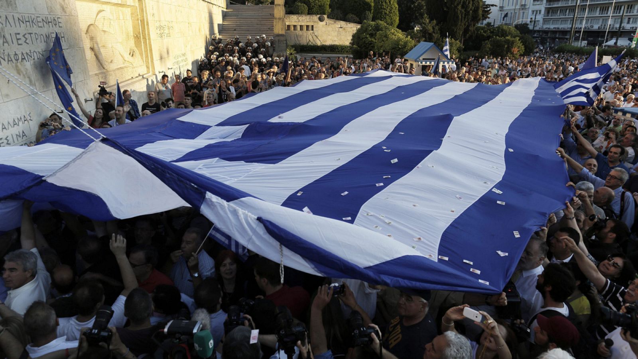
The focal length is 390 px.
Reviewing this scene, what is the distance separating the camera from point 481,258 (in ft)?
7.29

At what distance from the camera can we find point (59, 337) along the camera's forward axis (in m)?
2.03

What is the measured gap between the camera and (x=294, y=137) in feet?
12.8

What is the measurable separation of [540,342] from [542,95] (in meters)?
5.35

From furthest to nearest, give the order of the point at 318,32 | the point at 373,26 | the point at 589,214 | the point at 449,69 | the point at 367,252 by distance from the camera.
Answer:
1. the point at 318,32
2. the point at 373,26
3. the point at 449,69
4. the point at 589,214
5. the point at 367,252

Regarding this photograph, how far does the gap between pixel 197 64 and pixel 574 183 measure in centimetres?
1402

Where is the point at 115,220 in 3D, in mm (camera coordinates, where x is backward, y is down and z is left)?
(-3107, 322, 1600)

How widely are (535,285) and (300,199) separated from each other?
1.60 meters

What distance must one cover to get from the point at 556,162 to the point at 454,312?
2.53 meters

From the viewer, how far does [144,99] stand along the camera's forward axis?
29.5ft

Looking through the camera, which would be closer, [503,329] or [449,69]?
[503,329]

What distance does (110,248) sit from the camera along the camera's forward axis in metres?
2.44

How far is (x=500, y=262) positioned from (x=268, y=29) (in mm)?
21371

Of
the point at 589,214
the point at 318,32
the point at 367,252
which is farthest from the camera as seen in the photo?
the point at 318,32

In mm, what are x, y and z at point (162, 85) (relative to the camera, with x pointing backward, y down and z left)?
(-8430, -2015, 3336)

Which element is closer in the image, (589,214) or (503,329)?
(503,329)

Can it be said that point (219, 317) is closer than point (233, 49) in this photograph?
Yes

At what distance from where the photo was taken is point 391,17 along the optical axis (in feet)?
94.1

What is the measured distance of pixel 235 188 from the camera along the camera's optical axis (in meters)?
2.40

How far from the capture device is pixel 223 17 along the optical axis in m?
22.6

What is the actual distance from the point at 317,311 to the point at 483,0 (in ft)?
108

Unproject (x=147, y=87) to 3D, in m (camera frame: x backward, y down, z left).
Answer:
(-9.25, -2.16, 4.02)

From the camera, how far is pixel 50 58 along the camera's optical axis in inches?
207
